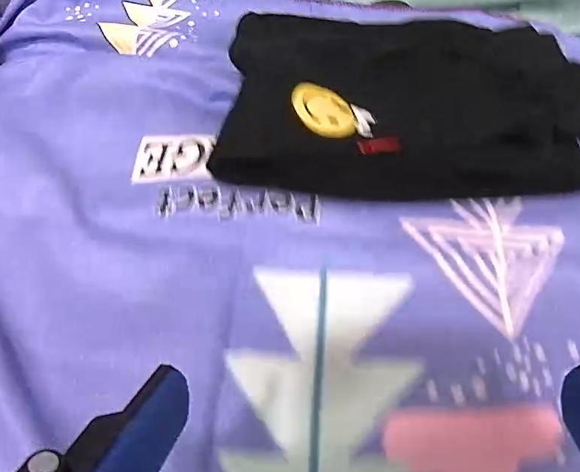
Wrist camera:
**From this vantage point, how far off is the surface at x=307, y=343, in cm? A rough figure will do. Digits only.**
23

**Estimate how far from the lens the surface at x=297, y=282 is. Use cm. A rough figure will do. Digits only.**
25

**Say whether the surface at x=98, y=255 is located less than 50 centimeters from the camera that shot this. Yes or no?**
Yes.

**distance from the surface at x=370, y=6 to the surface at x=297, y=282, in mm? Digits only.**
318

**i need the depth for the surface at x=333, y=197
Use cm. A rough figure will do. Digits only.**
27

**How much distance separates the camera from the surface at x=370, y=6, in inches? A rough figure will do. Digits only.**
17

